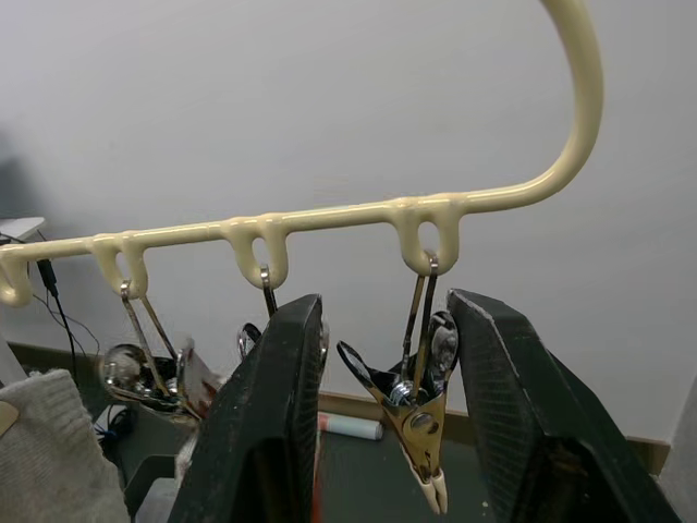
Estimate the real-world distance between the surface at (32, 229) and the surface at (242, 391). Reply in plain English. Roughly 1036 mm.
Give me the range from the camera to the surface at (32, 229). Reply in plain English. I'd estimate 876 mm.
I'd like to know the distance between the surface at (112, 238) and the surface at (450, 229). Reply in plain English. They're about 106 mm apart.
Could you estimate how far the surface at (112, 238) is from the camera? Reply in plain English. I'd estimate 137 mm.
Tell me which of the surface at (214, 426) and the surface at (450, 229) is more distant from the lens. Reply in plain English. The surface at (450, 229) is deeper.
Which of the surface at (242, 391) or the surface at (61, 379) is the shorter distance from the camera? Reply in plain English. The surface at (242, 391), it seems.
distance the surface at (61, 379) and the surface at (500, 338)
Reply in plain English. Close to 180 mm.
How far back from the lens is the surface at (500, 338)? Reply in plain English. The camera is 75 mm from the surface at (500, 338).
